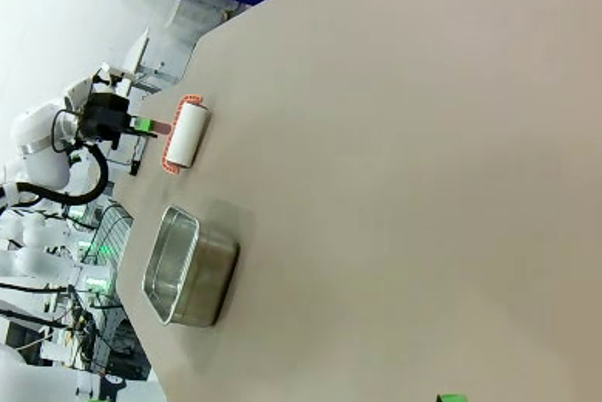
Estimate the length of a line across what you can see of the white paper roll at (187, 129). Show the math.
Real size ≈ 10.4 cm
Edges: (175, 164), (197, 105)
Size in pixels = √((197 − 175)² + (164 − 105)²) = 63 px
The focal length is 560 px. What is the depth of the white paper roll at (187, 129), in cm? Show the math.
Distance from the camera = focal length × real size ÷ size in pixels = 560 × 10.4 ÷ 63 = 92.4 cm
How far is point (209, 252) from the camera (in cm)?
60.3
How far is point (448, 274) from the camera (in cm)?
33.5
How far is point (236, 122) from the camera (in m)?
0.764
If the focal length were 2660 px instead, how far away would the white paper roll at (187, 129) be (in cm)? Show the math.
Distance from the camera = focal length × real size ÷ size in pixels = 2660 × 10.4 ÷ 63 = 439.1 cm
